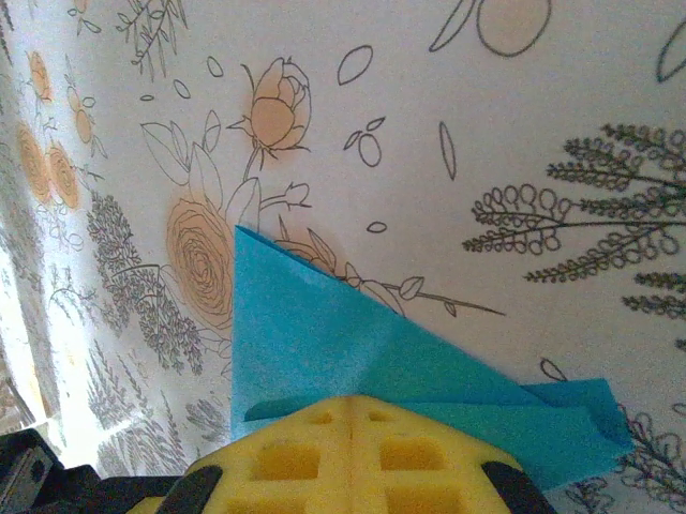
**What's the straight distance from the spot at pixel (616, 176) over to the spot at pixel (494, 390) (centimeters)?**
~3.7 centimeters.

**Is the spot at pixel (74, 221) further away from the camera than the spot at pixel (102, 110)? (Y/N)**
Y.

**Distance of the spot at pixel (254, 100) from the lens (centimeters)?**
~8.7 centimeters.

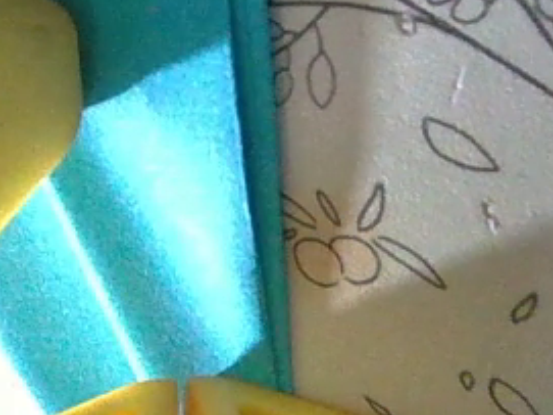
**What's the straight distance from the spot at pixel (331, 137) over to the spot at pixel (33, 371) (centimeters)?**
~6.3 centimeters.

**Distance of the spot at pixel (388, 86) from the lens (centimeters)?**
~6.6 centimeters.

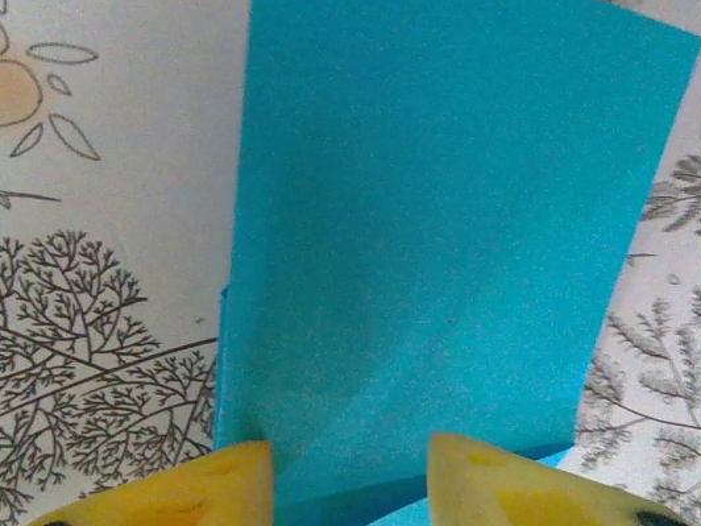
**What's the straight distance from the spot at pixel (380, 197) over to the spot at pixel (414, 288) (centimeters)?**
~1.9 centimeters.

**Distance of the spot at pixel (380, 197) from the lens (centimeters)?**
~9.1 centimeters.

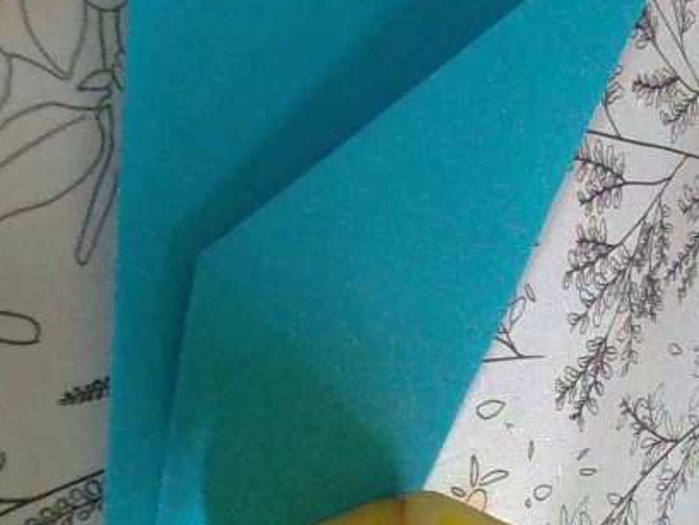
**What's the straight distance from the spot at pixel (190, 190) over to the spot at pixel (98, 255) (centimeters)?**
~1.1 centimeters.

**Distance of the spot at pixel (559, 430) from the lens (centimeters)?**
~11.8 centimeters.

